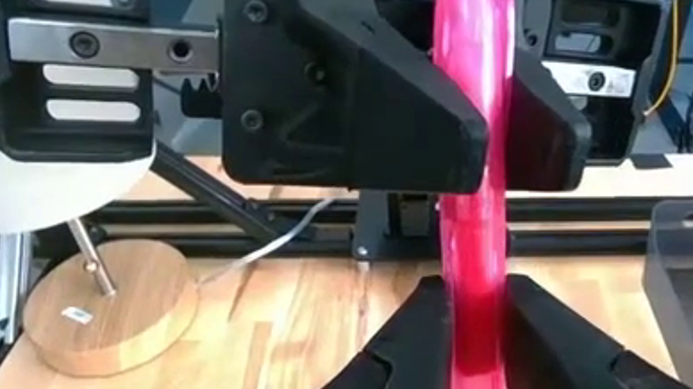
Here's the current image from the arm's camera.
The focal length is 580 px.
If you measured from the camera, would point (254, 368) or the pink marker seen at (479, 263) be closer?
pink marker seen at (479, 263)
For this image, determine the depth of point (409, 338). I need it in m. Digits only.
0.078
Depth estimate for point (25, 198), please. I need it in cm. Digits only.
39.8
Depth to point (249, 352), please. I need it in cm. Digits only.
52.0
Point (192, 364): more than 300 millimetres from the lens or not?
yes
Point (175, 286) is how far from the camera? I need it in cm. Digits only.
55.1
